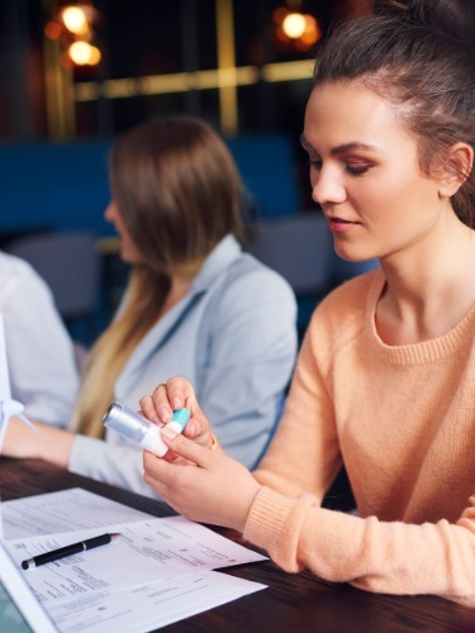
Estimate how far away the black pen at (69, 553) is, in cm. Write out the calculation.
Opposite edges: (20, 566), (118, 535)
Physical span across the view ≈ 12.9 cm
Span in pixels = √((118 − 20)² + (566 − 535)²) = 103 px
Focal length ≈ 960 px
Depth = focal length × physical span / span in pixels = 960 × 12.9 / 103 = 120.2 cm
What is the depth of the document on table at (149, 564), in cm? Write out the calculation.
Opposite edges: (32, 588), (260, 554)
Physical span across the view ≈ 28.7 cm
Span in pixels = √((260 − 32)² + (588 − 554)²) = 231 px
Depth = focal length × physical span / span in pixels = 960 × 28.7 / 231 = 119.3 cm
